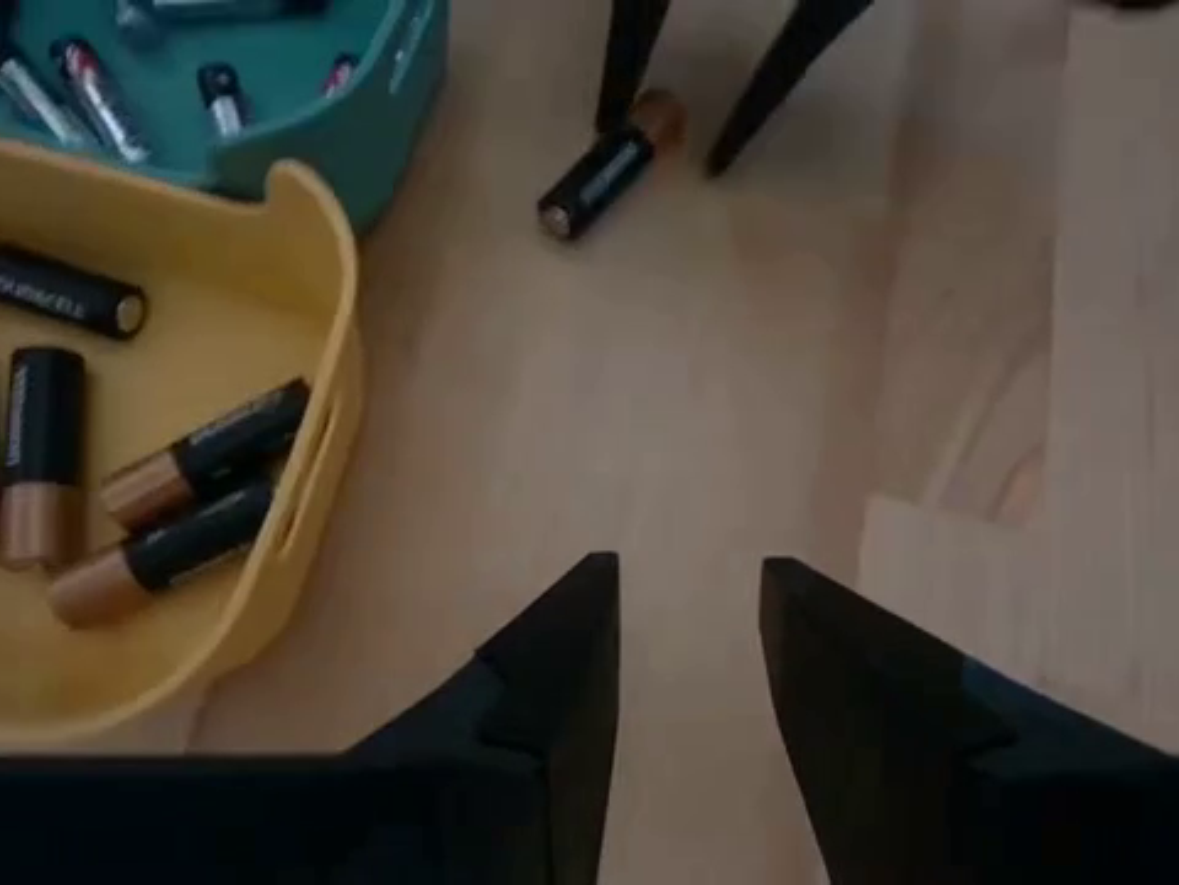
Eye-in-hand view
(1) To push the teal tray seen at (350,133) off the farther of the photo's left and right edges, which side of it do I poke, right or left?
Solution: left
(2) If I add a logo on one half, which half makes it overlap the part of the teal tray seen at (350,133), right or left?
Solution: left
